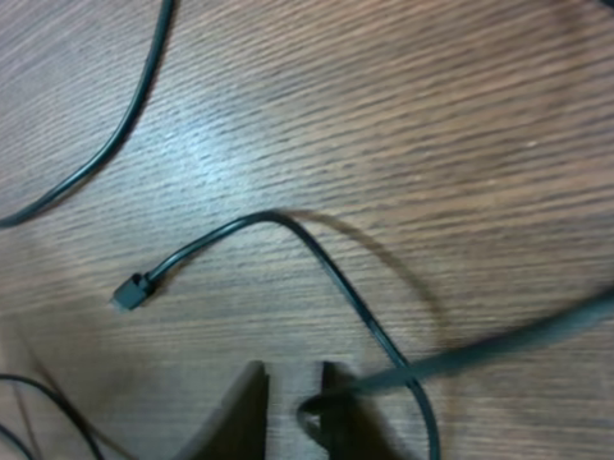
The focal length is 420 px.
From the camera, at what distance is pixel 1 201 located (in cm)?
19.1

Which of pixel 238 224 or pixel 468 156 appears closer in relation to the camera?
pixel 468 156

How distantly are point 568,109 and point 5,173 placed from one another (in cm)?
21.9

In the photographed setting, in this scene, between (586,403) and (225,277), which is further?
(225,277)

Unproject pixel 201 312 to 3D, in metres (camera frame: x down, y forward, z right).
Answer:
(0.031, 0.156, -0.040)

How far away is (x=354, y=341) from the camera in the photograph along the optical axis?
0.440ft

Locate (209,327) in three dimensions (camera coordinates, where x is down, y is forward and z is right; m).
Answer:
(0.037, 0.156, -0.037)

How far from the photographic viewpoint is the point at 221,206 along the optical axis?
5.67 inches

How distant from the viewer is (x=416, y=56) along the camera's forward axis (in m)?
0.112

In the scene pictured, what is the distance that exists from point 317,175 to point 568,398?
0.307 ft

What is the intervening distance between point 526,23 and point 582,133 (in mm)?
30

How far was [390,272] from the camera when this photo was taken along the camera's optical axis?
0.126 m

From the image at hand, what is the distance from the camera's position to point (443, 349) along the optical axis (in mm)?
124

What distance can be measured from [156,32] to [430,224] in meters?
0.111

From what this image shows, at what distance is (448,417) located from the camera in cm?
12.7

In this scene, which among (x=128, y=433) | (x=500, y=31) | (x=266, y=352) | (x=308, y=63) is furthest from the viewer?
(x=128, y=433)

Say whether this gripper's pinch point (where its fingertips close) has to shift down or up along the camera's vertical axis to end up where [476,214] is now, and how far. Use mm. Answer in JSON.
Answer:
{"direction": "up", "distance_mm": 39}

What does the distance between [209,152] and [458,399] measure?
0.368ft

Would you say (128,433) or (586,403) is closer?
(586,403)

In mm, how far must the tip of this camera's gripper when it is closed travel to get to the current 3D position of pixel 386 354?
45

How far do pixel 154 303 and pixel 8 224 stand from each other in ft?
0.292

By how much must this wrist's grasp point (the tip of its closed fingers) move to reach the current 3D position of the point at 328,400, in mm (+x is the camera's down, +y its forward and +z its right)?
(24, 47, 9)

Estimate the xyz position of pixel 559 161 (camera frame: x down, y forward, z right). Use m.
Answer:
(-0.017, 0.104, 0.063)

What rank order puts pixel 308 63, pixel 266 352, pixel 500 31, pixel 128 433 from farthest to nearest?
pixel 128 433 > pixel 266 352 > pixel 308 63 > pixel 500 31

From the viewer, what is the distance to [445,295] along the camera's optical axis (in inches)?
4.75

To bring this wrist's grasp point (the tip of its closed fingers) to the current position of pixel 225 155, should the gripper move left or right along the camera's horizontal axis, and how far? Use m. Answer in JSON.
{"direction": "left", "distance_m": 0.026}

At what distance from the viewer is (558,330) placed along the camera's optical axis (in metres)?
0.111
